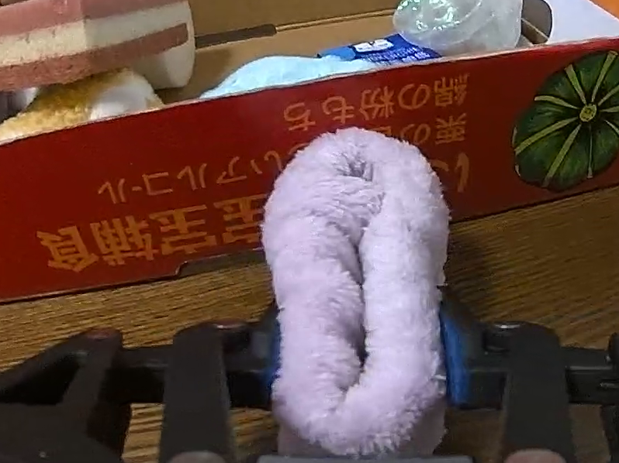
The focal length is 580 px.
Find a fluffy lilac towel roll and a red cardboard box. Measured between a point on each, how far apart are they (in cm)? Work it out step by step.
Fluffy lilac towel roll: pixel (356, 216), depth: about 13.7 cm
Red cardboard box: pixel (140, 194), depth: about 17.2 cm
Difference in the image plane: about 6.9 cm
Depth difference = 17.2 - 13.7 = 3.5 cm
Straight-line distance = sqrt(difference in the image plane^2 + depth difference^2) = sqrt(6.9^2 + 3.5^2) = 7.7 cm
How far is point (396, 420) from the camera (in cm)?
9.8
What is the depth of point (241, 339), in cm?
10.5
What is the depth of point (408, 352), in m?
0.11
